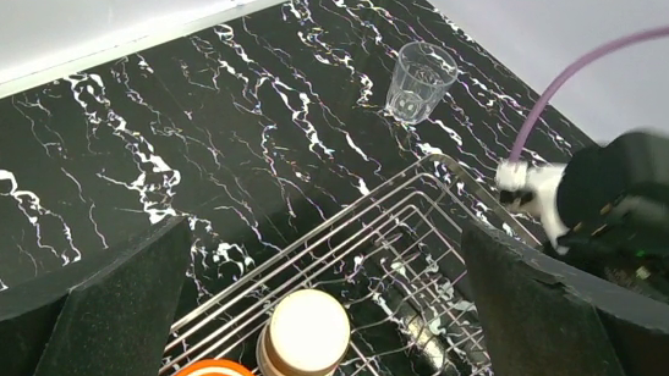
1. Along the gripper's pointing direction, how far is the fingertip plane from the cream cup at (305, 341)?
Approximately 0.058 meters.
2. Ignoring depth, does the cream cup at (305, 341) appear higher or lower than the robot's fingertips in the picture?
Lower.
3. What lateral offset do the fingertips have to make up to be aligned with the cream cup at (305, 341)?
0.019 meters left.
